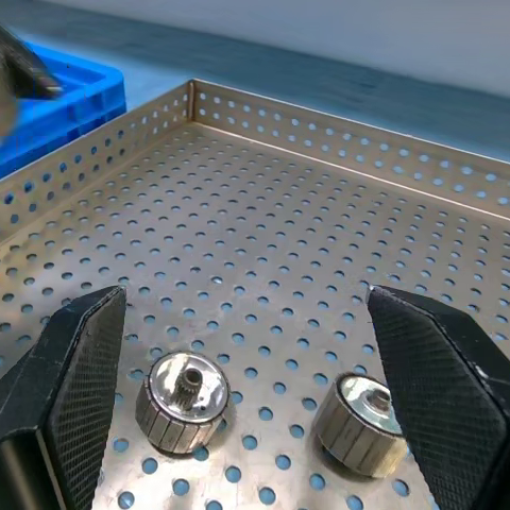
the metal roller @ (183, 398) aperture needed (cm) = 3.5
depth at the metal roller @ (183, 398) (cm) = 16.8
